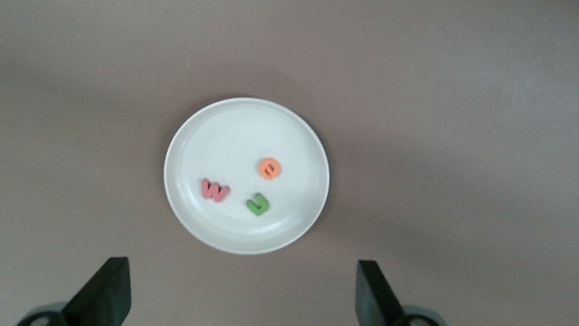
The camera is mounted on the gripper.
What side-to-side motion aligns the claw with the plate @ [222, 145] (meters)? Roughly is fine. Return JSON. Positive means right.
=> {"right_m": -0.05}
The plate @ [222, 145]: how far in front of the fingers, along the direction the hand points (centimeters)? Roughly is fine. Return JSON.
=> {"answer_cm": 32}
